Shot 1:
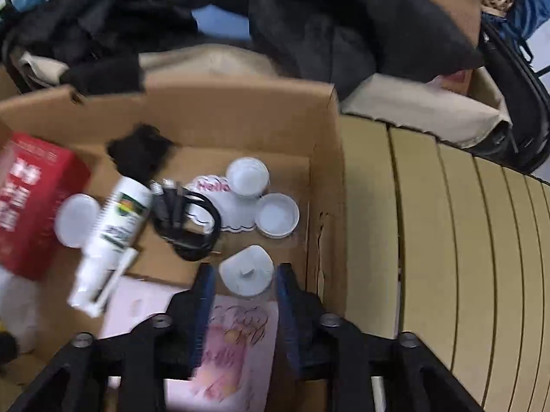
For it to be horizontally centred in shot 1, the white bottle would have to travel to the right.
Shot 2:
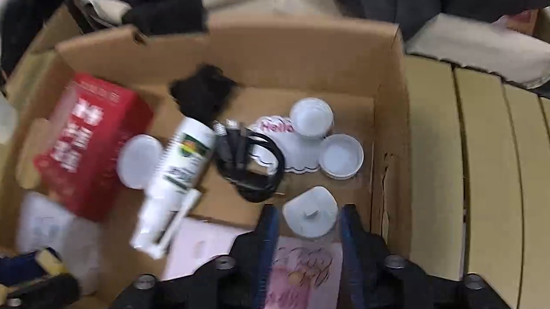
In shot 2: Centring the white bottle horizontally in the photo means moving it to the right.
